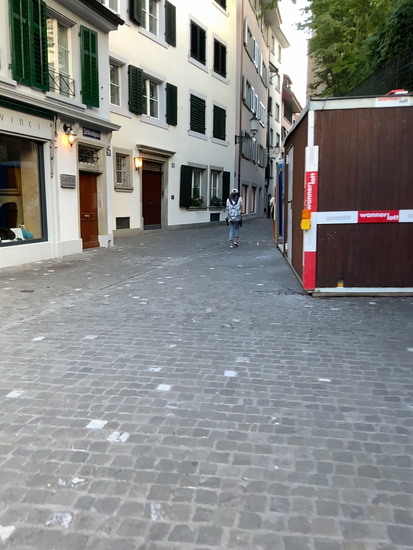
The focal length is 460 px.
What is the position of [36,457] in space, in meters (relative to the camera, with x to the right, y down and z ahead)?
(-0.84, 0.94, 2.29)

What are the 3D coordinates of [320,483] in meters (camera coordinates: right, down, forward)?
(0.51, 0.95, 2.03)

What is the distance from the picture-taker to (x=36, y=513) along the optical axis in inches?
73.2

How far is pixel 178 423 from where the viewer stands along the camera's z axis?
8.58ft

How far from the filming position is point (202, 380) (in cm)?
323

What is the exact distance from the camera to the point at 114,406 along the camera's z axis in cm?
285

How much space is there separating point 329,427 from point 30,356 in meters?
2.48

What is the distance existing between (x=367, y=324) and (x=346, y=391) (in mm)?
1686

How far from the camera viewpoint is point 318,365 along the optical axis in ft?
11.3

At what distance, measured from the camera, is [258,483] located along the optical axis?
6.68 ft

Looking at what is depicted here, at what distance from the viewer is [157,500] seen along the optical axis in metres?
1.93

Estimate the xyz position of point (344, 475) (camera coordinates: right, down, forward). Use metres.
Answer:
(0.63, 0.94, 2.09)

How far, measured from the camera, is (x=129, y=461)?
7.32 ft

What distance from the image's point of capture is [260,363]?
3.53 meters

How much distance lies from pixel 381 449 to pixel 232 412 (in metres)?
0.84

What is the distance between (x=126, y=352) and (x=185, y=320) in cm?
108

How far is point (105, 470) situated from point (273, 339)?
224 centimetres
